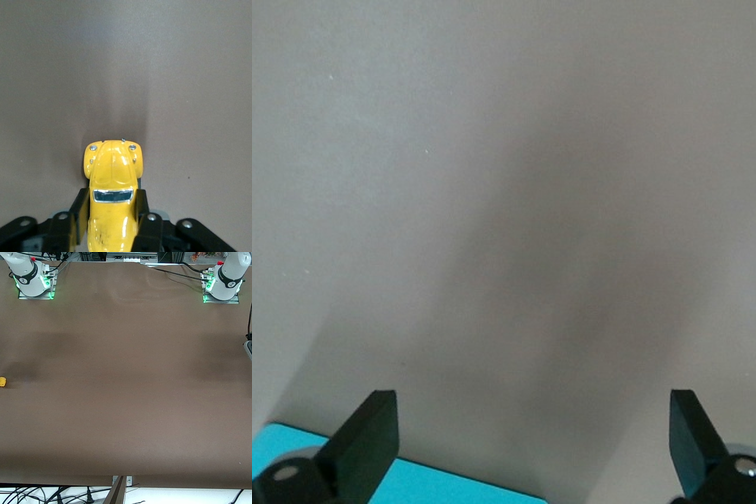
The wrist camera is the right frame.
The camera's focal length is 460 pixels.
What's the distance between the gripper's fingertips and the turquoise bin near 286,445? 35.2 cm
